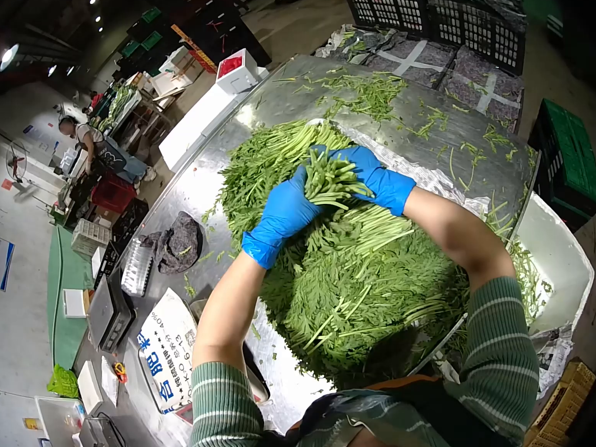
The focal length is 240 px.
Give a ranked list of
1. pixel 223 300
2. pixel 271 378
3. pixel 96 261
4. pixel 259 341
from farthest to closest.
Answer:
pixel 96 261 → pixel 259 341 → pixel 271 378 → pixel 223 300

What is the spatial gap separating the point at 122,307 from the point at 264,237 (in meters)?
0.867

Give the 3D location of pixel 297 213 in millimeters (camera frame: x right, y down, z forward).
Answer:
(-1, -14, 328)

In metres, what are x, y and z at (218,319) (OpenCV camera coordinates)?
(-0.102, 0.125, 0.277)

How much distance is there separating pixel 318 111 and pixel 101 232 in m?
3.659

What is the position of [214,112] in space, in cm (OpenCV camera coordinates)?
(-69.8, -96.9, 177.8)

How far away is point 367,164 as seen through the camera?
1.023 ft

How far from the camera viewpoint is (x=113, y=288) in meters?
0.785

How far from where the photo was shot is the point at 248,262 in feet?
1.014

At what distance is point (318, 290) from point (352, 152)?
0.773 ft

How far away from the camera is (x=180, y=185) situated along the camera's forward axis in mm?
922

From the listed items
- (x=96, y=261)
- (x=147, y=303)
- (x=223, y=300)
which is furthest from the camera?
(x=96, y=261)

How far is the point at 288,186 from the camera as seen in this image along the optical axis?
340 mm

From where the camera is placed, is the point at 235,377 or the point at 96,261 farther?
the point at 96,261

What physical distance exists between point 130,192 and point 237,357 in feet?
10.203

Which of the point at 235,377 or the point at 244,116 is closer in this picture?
the point at 235,377

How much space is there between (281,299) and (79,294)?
3.106m

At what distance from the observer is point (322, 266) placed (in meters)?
0.401

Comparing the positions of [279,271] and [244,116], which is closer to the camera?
[279,271]

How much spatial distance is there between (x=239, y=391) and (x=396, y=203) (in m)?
0.299

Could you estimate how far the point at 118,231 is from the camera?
2.354 m

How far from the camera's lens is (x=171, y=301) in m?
0.546

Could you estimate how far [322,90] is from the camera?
771 millimetres
